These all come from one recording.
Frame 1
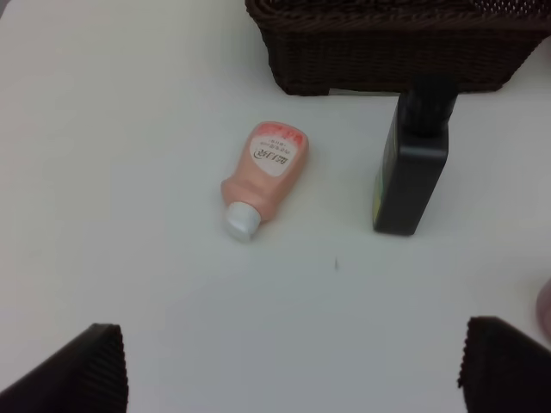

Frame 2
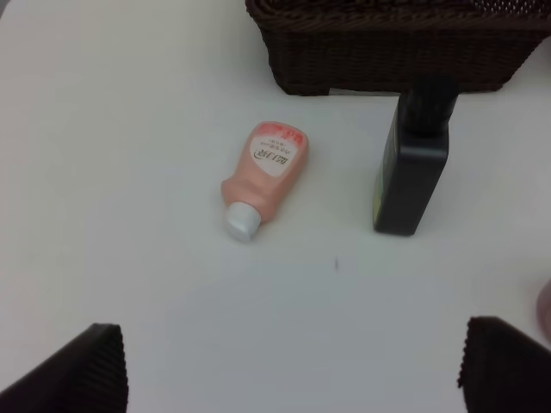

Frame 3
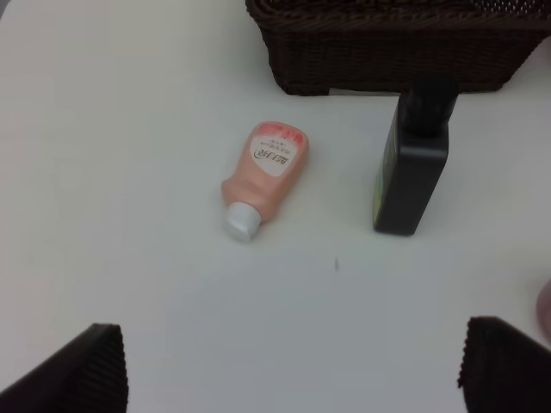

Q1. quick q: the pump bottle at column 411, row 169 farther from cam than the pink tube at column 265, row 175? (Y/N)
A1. N

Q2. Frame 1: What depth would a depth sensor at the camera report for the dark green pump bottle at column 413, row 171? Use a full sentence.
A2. The range from the camera to the dark green pump bottle at column 413, row 171 is 35.8 cm.

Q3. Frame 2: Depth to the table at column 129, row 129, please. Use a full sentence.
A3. The camera is separated from the table at column 129, row 129 by 49.2 cm.

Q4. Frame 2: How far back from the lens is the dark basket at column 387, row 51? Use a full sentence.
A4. The range from the camera to the dark basket at column 387, row 51 is 47.6 cm.

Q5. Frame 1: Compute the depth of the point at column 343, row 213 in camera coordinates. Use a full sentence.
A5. Looking through the camera, the point at column 343, row 213 is about 44.6 cm away.

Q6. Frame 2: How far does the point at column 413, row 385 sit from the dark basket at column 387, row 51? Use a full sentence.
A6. The direct distance between the dark basket at column 387, row 51 and the point at column 413, row 385 works out to 28.9 cm.

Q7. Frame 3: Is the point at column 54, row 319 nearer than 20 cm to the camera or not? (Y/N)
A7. N

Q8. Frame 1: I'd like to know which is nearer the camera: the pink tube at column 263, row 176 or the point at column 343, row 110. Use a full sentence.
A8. Of the pink tube at column 263, row 176 and the point at column 343, row 110, the camera is closer to the pink tube at column 263, row 176.

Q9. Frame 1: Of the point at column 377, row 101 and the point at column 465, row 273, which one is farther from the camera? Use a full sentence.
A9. Given the point at column 465, row 273 and the point at column 377, row 101, the farther one from the lens is the point at column 377, row 101.

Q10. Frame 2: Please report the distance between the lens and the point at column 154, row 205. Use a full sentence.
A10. The camera is separated from the point at column 154, row 205 by 44.4 cm.

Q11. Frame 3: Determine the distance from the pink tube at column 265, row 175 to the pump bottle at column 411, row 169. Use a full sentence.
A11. Measured point to point, the pink tube at column 265, row 175 and the pump bottle at column 411, row 169 are 12.4 cm apart.

